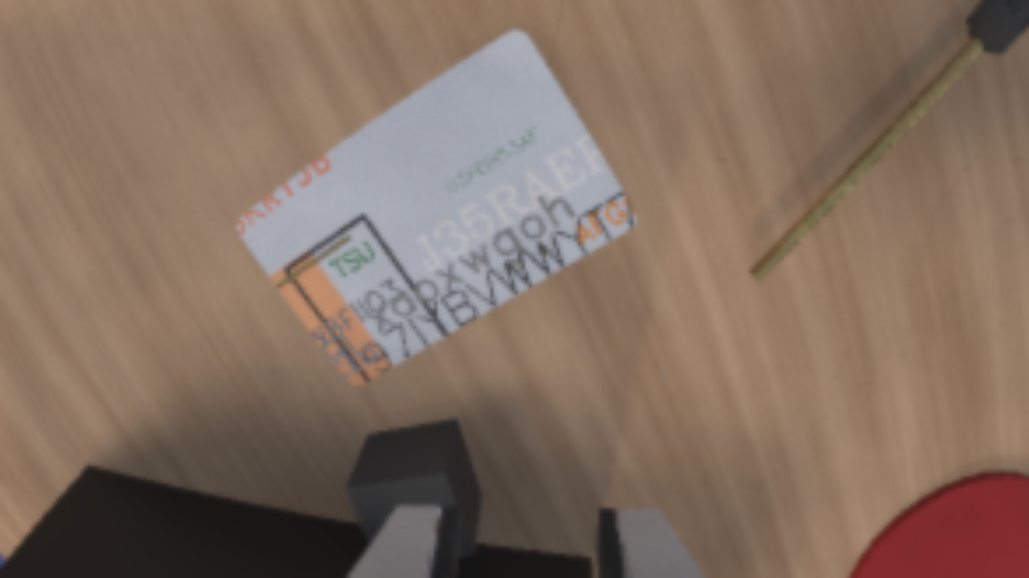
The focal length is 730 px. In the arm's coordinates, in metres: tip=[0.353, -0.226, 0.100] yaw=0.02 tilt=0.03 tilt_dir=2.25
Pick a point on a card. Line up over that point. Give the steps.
Card: pixel (439, 211)
Spot straight below the gripper: (537, 308)
Gap right in the picture ≈ -0.024 m
Gap up in the picture ≈ 0.024 m
Picture right, in the arm's axes = (cos(yaw), sin(yaw)) = (cos(0.02), sin(0.02)) = (1.000, 0.020)
Picture up, in the arm's axes = (-sin(yaw), cos(yaw)) = (-0.020, 1.000)
Move = gap right * picture right + gap up * picture up = -0.024 * (1.000, 0.020) + 0.024 * (-0.020, 1.000) = (-0.024, 0.024) m
Target = tip + move = (0.353, -0.226) + (-0.024, 0.024) = (0.329, -0.202) m
Length of the move = sqrt((-0.024)^2 + 0.024^2) = 0.034 m
Lined up before the move (within 0.02 m)? 0.034 >= 0.02, so no
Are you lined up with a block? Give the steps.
Block: pixel (418, 474)
Spot straight below the gripper: (537, 308)
Gap right in the picture ≈ -0.028 m
Gap up in the picture ≈ -0.033 m
Picture right, in the arm's axes = (cos(yaw), sin(yaw)) = (cos(0.02), sin(0.02)) = (1.000, 0.020)
Picture up, in the arm's axes = (-sin(yaw), cos(yaw)) = (-0.020, 1.000)
Move = gap right * picture right + gap up * picture up = -0.028 * (1.000, 0.020) + (-0.033) * (-0.020, 1.000) = (-0.027, -0.034) m
Target = tip + move = (0.353, -0.226) + (-0.027, -0.034) = (0.326, -0.260) m
Length of the move = sqrt((-0.027)^2 + (-0.034)^2) = 0.043 m
Lined up (within 0.02 m)? 0.043 >= 0.02, so no
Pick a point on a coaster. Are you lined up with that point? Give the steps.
Coaster: pixel (953, 569)
Spot straight below the gripper: (537, 308)
Gap right in the picture ≈ 0.142 m
Gap up in the picture ≈ -0.090 m
Picture right, in the arm's axes = (cos(yaw), sin(yaw)) = (cos(0.02), sin(0.02)) = (1.000, 0.020)
Picture up, in the arm's axes = (-sin(yaw), cos(yaw)) = (-0.020, 1.000)
Move = gap right * picture right + gap up * picture up = 0.142 * (1.000, 0.020) + (-0.090) * (-0.020, 1.000) = (0.144, -0.087) m
Target = tip + move = (0.353, -0.226) + (0.144, -0.087) = (0.497, -0.313) m
Length of the move = sqrt(0.144^2 + (-0.087)^2) = 0.168 m
Lined up (within 0.02 m)? 0.168 >= 0.02, so no
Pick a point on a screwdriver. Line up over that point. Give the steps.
Screwdriver: pixel (988, 26)
Spot straight below the gripper: (537, 308)
Gap right in the picture ≈ 0.105 m
Gap up in the picture ≈ 0.078 m
Picture right, in the arm's axes = (cos(yaw), sin(yaw)) = (cos(0.02), sin(0.02)) = (1.000, 0.020)
Picture up, in the arm's axes = (-sin(yaw), cos(yaw)) = (-0.020, 1.000)
Move = gap right * picture right + gap up * picture up = 0.105 * (1.000, 0.020) + 0.078 * (-0.020, 1.000) = (0.103, 0.080) m
Target = tip + move = (0.353, -0.226) + (0.103, 0.080) = (0.456, -0.146) m
Length of the move = sqrt(0.103^2 + 0.080^2) = 0.130 m
Lined up before the move (within 0.02 m)? 0.130 >= 0.02, so no
